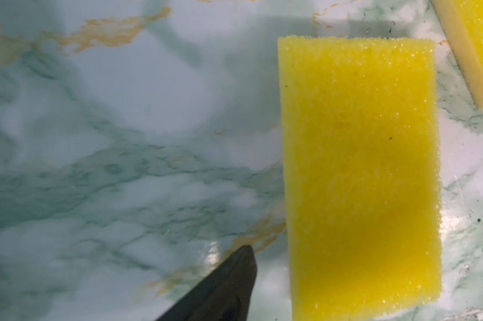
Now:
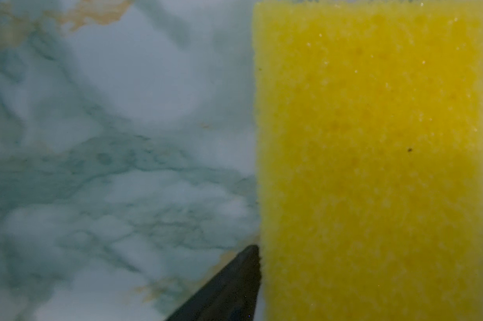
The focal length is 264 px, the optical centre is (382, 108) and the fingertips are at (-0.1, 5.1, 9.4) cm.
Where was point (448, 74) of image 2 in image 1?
[413, 87]
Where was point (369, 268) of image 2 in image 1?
[366, 221]
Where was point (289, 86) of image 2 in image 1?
[307, 98]
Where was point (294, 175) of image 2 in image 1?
[312, 161]
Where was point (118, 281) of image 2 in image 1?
[129, 281]
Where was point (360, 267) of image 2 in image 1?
[360, 221]
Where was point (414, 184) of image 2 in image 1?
[394, 160]
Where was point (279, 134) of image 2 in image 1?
[301, 132]
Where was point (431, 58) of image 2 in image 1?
[402, 77]
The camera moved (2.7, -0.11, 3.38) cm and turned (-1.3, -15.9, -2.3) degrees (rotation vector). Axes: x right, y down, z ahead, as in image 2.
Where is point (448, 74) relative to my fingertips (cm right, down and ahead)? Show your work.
In image 1: (413, 87)
Lens distortion: small
Without the rotation = (413, 87) rotated by (1.3, 15.9, 2.3) degrees = (493, 82)
Disparity in x = 493 − 448 = 45 px
Pixels from centre = 493 − 382 = 111 px
Depth = (focal length × move right − pixels from centre × move ahead) / disparity = (264 × 2.7 − 111 × 3.38) / 45 = (712.8 − 375.18) / 45 = 337.62 / 45 = 7.5 cm
Right of the camera = (x − centre x) × depth / focal length = (448 − 382) × 7.5 / 264 = 1.9 cm
Down from the camera = (y − centre y) × depth / focal length = (74 − 108) × 7.5 / 264 = -1.0 cm
From the fingertips = (right, down, depth) − fingertips = (1.9, -1.0, 7.5) − (-0.1, 5.1, 9.4) = (2.0, -6.1, -1.9) cm
If I closed now, would that point be between the fingertips? no
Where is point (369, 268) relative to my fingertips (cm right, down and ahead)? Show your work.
In image 1: (366, 221)
Lens distortion: small
Without the rotation = (366, 221) rotated by (1.3, 15.9, 2.3) degrees = (435, 217)
Disparity in x = 435 − 369 = 66 px
Pixels from centre = 435 − 382 = 53 px
Depth = (focal length × move right − pixels from centre × move ahead) / disparity = (264 × 2.7 − 53 × 3.38) / 66 = (712.8 − 179.14) / 66 = 533.66 / 66 = 8.1 cm
Right of the camera ≈ -0.4 cm
Down from the camera ≈ 4.6 cm
From the fingertips = (right, down, depth) − fingertips = (-0.4, 4.6, 8.1) − (-0.1, 5.1, 9.4) = (-0.3, -0.5, -1.3) cm
If I closed now, would that point be between the fingertips? yes
